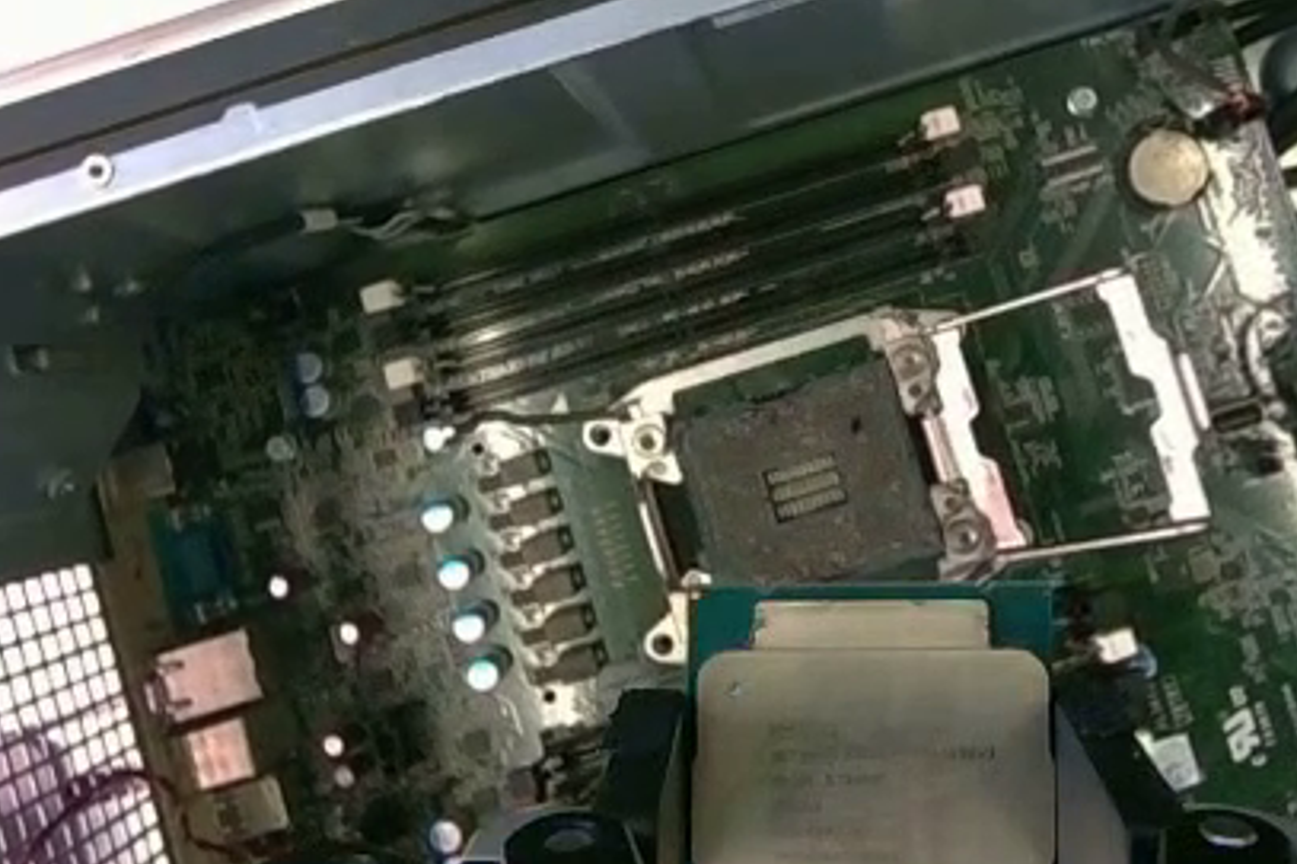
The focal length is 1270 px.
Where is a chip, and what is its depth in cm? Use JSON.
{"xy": [804, 479], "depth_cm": 32.3}
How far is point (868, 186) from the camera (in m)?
0.329
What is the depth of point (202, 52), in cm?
18.7
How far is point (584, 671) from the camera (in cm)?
32.0
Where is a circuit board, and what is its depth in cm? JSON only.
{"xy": [377, 425], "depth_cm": 33.0}
